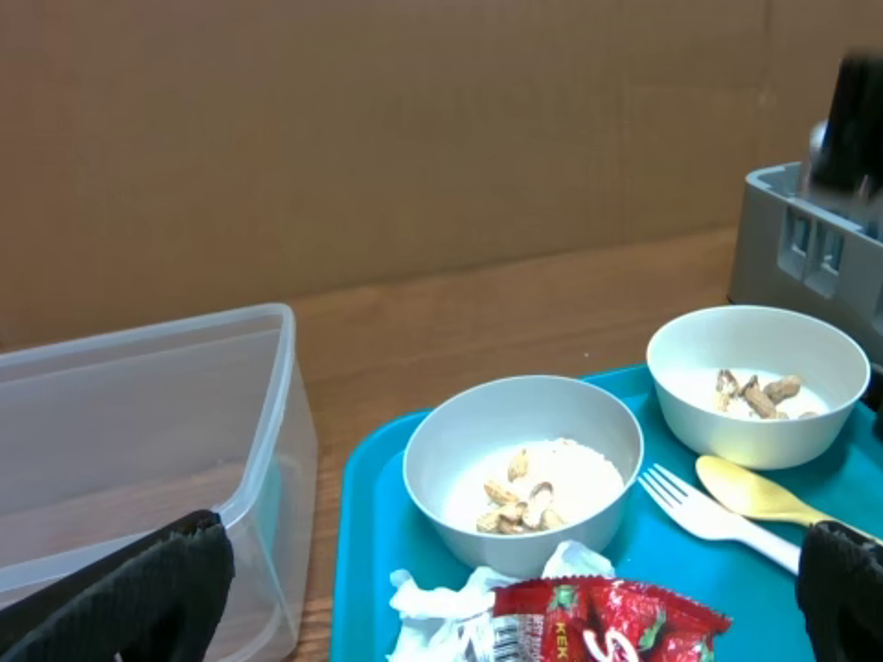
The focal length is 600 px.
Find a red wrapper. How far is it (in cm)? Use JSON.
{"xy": [578, 618], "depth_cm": 19.3}
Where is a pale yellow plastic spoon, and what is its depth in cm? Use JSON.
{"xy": [749, 495], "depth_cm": 30.8}
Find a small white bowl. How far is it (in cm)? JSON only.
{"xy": [745, 339], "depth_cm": 39.6}
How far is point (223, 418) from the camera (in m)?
0.375
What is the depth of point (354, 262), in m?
0.606
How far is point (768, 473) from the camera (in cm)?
32.7
